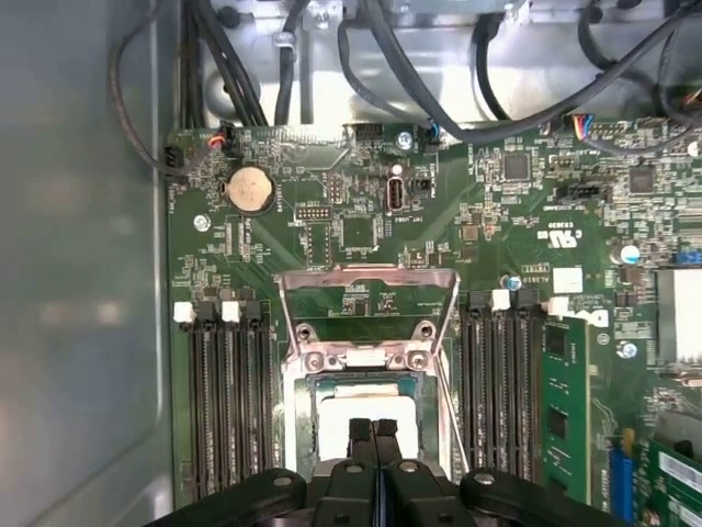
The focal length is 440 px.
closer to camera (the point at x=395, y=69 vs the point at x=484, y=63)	The point at x=395, y=69
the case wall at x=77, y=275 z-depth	5.4 inches
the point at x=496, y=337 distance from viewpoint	7.7 inches
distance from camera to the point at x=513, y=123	7.6 inches
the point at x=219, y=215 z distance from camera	7.9 inches
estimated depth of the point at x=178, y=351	7.8 inches
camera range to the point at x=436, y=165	7.9 inches
